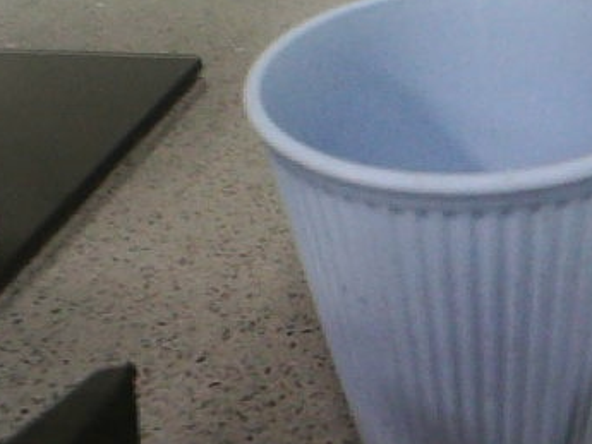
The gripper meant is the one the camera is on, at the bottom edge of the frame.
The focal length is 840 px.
Which direction, up or down in its own view, must the hand go to point right at the pale blue ribbed cup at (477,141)?
[A] up [B] down
[A]
The pale blue ribbed cup - right of the hand or not?
[A] No [B] Yes
[B]
Quick check: fingertips to the pale blue ribbed cup, along the approach axis, how far?
[A] 9 centimetres [B] 5 centimetres [C] 16 centimetres [D] 29 centimetres
[A]
